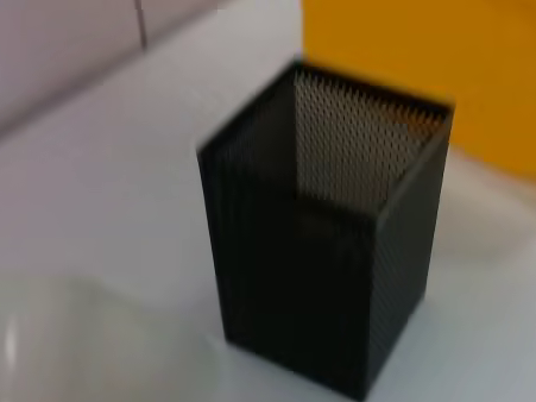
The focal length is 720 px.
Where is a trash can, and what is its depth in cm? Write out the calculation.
Position in the image: (322, 177)
Edges: (270, 359), (354, 79)
Apparent size = √((354 - 270)² + (359 - 79)²) = 292 px
Real size ≈ 12.7 cm
Depth = focal length · real size / apparent size = 720 · 12.7 / 292 = 31.3 cm
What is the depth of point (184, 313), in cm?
34.2
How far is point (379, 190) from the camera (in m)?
0.319
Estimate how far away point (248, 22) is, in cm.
53.1
